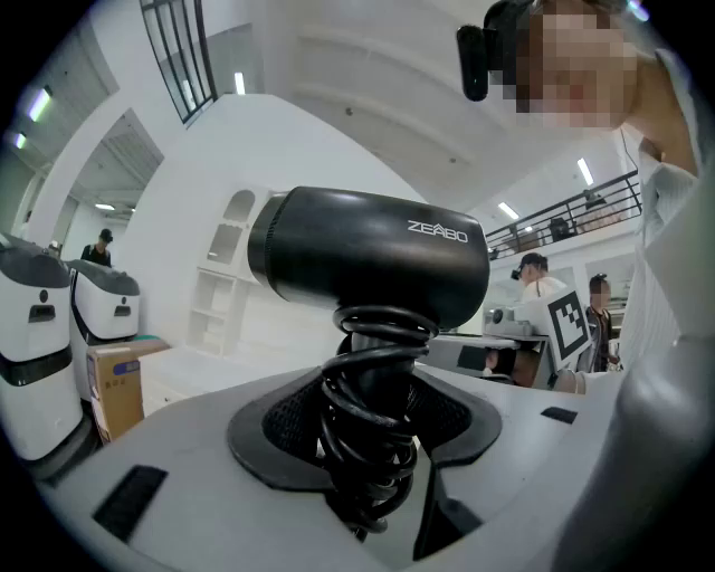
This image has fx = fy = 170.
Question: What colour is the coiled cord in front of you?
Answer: Black

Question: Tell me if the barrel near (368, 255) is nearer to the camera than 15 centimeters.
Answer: Yes.

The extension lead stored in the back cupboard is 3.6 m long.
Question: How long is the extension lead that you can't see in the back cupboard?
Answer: 3.6 m

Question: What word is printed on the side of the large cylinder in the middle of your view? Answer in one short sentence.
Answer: The printed word is ZEABO.

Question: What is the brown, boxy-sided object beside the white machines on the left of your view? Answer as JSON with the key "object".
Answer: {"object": "cardboard box"}

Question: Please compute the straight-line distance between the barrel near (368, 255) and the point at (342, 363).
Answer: 6.2 centimeters.

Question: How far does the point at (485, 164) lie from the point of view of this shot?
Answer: 314.4 centimeters.

